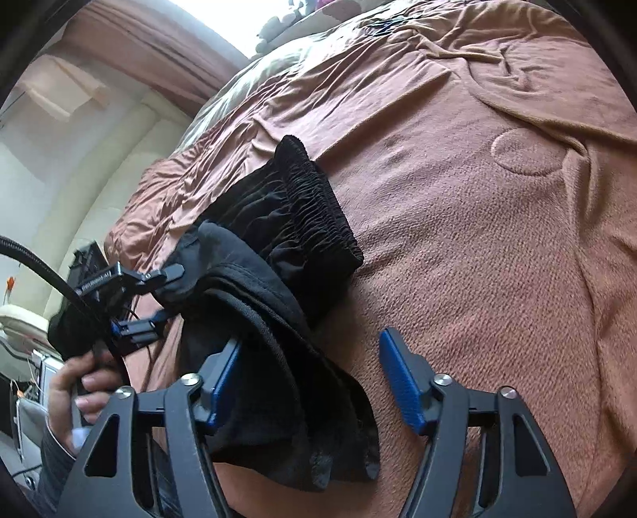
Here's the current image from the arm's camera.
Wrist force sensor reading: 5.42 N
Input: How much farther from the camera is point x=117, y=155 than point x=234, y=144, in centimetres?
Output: 57.8 cm
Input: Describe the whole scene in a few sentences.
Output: A crumpled black garment with a gathered elastic edge lies on a bed covered with a wrinkled pinkish-brown blanket. Open dark gripper jaws with blue pads are in the foreground, and a hand on the left holds another gripper device by the garment. A padded cream headboard, a curtain and a bright window are in the background.
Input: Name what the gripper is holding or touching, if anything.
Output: A black garment
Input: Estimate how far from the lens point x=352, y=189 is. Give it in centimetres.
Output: 20.2 cm
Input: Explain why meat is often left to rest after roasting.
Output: Resting lets the juices settle back through the meat, so less runs out when it is cut.
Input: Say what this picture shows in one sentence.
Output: Two gripper devices, one held by a visible hand, are positioned at a black piece of clothing on a bed with a pinkish-brown blanket.
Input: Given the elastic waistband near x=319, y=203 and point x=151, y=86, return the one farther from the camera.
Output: Point x=151, y=86
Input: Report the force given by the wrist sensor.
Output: 5.42 N
